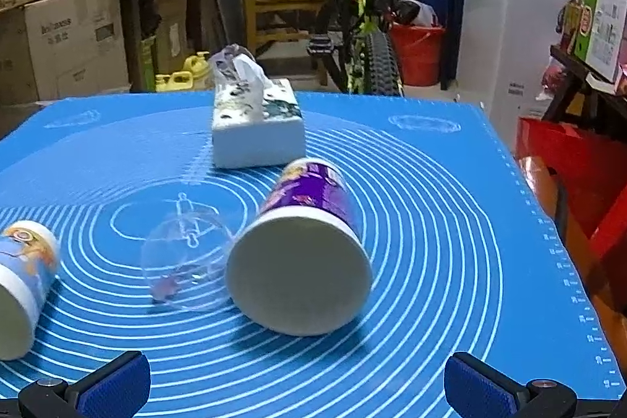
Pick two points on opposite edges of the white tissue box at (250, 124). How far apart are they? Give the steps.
Actual size ≈ 8.7 cm
Opposite edges: (211, 127), (303, 120)
Apparent size = sqrt((303 - 211)^2 + (127 - 120)^2) = 92 px
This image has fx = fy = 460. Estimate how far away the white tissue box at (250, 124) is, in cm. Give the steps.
Distance = focal length * actual size / apparent size = 460 * 8.7 / 92 = 43.5 cm
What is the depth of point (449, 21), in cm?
188.6
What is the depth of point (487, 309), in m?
0.292
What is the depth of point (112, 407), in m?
0.106
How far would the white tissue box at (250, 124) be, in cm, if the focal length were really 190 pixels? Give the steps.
Distance = focal length * actual size / apparent size = 190 * 8.7 / 92 = 18.0 cm
